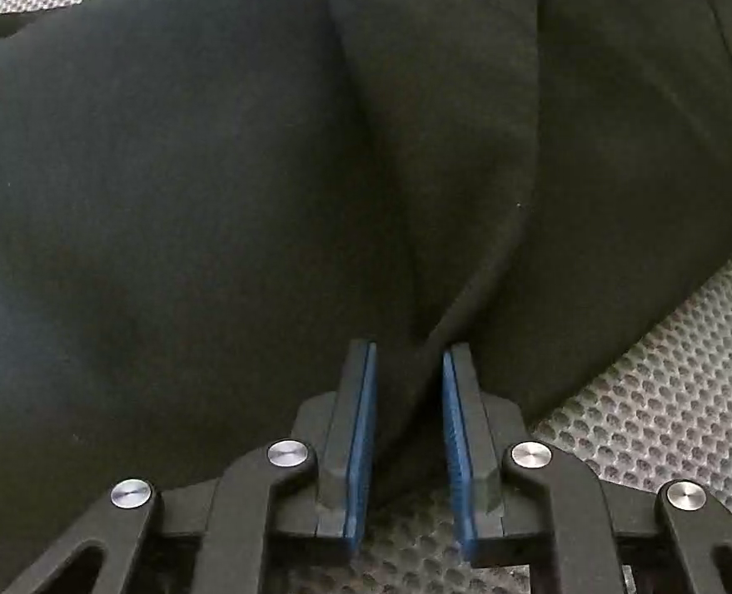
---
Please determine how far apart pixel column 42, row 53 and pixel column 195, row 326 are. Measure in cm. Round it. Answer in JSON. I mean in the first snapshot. {"result_cm": 12}
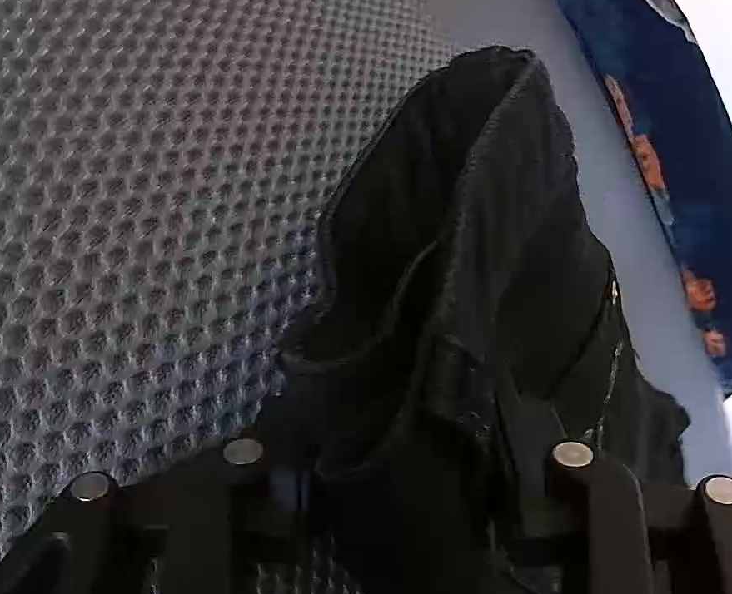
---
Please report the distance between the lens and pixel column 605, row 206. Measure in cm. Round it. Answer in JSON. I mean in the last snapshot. {"result_cm": 34}
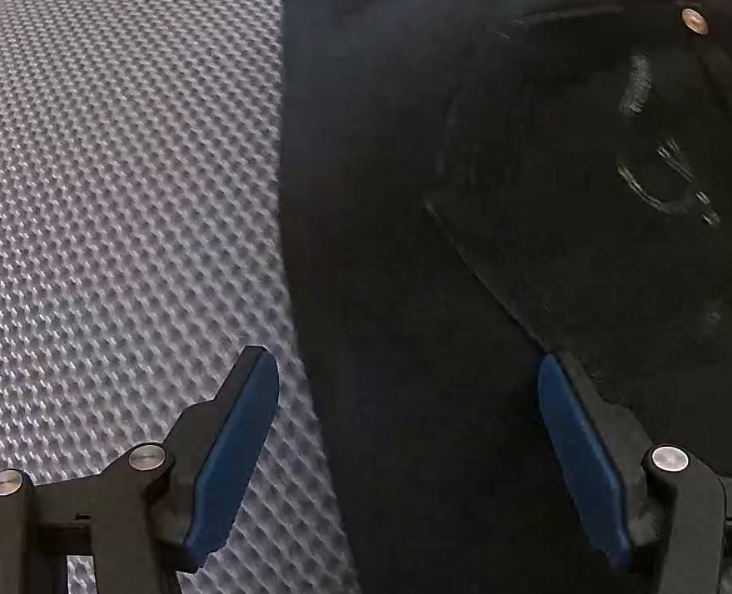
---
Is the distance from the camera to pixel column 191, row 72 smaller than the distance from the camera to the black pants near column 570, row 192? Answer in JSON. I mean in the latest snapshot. {"result": false}
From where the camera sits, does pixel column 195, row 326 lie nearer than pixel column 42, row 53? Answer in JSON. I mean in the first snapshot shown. {"result": true}
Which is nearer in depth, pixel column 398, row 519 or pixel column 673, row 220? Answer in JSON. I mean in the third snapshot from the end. {"result": "pixel column 398, row 519"}
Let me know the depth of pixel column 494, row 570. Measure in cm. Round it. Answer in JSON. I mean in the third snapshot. {"result_cm": 10}
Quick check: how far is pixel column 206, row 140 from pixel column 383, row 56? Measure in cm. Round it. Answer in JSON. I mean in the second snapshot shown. {"result_cm": 9}
